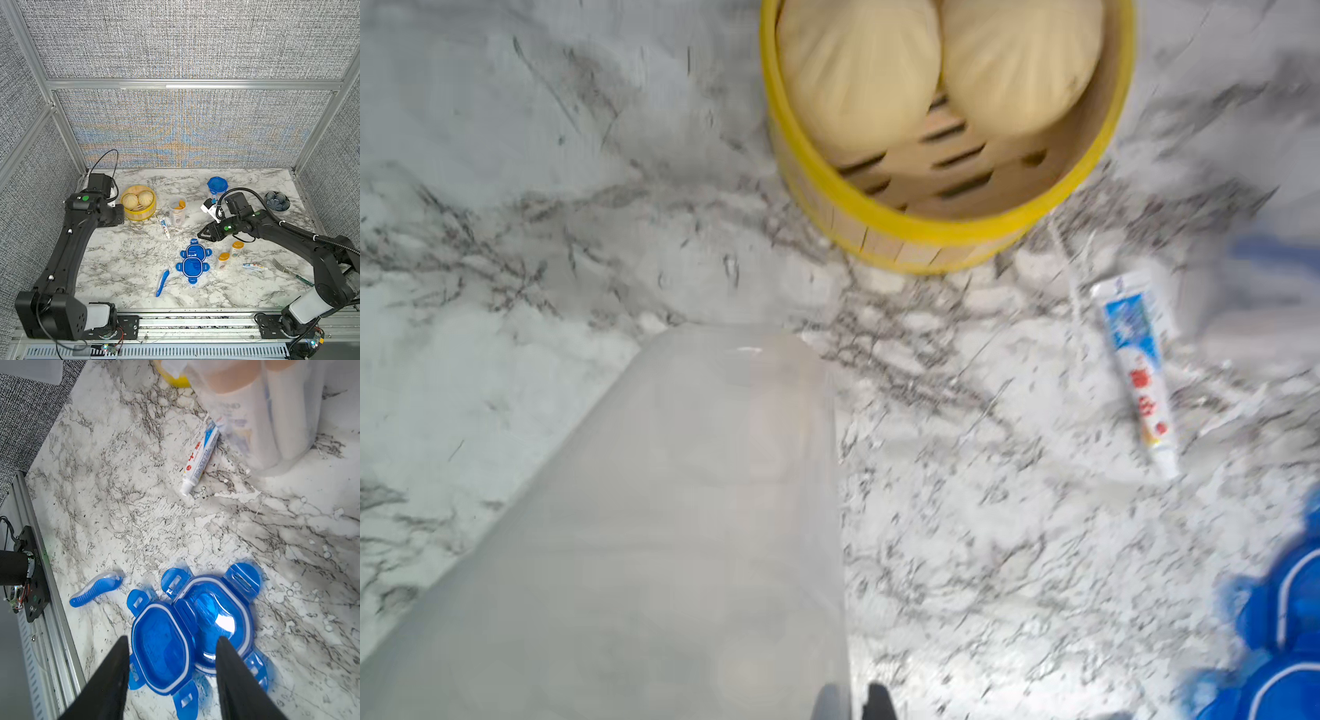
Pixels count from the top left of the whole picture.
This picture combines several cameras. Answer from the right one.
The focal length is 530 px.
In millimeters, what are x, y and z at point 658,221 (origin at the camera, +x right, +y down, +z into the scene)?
(-94, -65, 280)

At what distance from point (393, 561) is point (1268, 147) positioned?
510 millimetres

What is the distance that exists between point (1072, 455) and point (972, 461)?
0.056 meters

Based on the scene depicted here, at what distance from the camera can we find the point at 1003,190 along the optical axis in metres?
0.264

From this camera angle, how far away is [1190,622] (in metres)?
0.285

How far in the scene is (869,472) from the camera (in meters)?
0.279

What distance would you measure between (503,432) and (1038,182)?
0.964 ft

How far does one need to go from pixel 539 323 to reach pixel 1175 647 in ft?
1.263

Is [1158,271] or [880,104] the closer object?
[880,104]

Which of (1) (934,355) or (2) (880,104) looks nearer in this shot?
(2) (880,104)

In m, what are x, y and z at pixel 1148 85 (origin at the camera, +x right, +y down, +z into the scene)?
(0.165, -0.136, 0.295)

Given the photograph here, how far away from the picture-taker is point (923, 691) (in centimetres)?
27.6

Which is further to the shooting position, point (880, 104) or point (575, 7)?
point (575, 7)

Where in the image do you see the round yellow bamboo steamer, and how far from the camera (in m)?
[948, 97], 0.258 m

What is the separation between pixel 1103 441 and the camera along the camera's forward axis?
0.285m

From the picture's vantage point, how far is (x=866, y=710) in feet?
0.250

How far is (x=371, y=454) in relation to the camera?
0.879 ft

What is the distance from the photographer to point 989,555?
28.0cm
